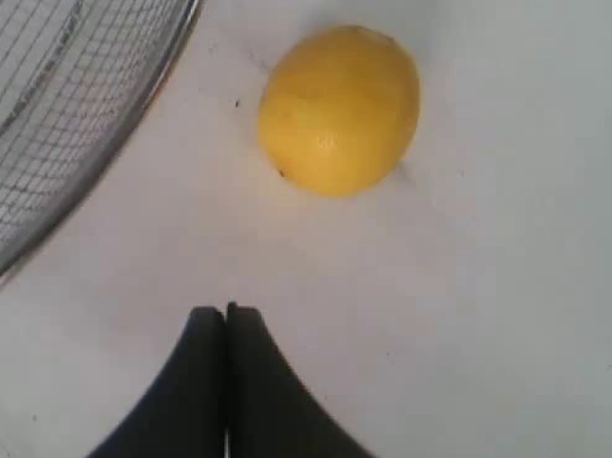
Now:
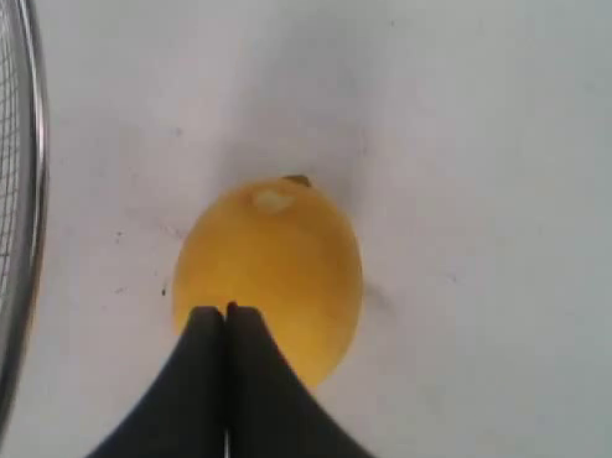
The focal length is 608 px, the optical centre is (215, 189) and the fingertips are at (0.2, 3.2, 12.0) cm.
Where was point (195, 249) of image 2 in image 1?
[294, 63]
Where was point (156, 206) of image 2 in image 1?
[250, 34]
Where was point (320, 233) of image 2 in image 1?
[403, 72]
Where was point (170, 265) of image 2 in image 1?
[247, 85]
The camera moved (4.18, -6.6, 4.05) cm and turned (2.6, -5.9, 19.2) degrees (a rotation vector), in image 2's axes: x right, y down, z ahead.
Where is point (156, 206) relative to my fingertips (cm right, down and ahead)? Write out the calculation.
In image 1: (250, 34)
Lens distortion: small
Corrected for the turn = (250, 34) rotated by (-2.6, 5.9, -19.2) degrees = (263, 48)
Parallax in y = 48 − 206 = -158 px
Pixels from centre = 48 − 189 = -141 px
Depth = (focal length × move down − pixels from centre × move ahead) / parallax = (608 × (-6.6) − (-141) × 4.05) / (-158) = (-4012.8 − (-571.05)) / (-158) = -3441.75 / (-158) = 21.8 cm
Right of the camera = (x − centre x) × depth / focal length = (156 − 215) × 21.8 / 608 = -2.1 cm
Down from the camera = (y − centre y) × depth / focal length = (206 − 189) × 21.8 / 608 = 0.6 cm
Offset = (right, down, depth) − fingertips = (-2.1, 0.6, 21.8) − (0.2, 3.2, 12.0) = (-2.3, -2.6, 9.8) cm
Between the fingers? no
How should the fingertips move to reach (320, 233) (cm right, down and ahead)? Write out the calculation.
In image 1: (403, 72)
Lens distortion: small
Corrected for the turn = (403, 72) rotated by (-2.6, 5.9, -19.2) degrees = (424, 29)
Parallax in y = 29 − 233 = -204 px
Pixels from centre = 29 − 189 = -160 px
Depth = (focal length × move down − pixels from centre × move ahead) / parallax = (608 × (-6.6) − (-160) × 4.05) / (-204) = (-4012.8 − (-648)) / (-204) = -3364.8 / (-204) = 16.5 cm
Right of the camera = (x − centre x) × depth / focal length = (320 − 215) × 16.5 / 608 = 2.8 cm
Down from the camera = (y − centre y) × depth / focal length = (233 − 189) × 16.5 / 608 = 1.2 cm
Offset = (right, down, depth) − fingertips = (2.8, 1.2, 16.5) − (0.2, 3.2, 12.0) = (2.6, -2.0, 4.5) cm
Between the fingers? no
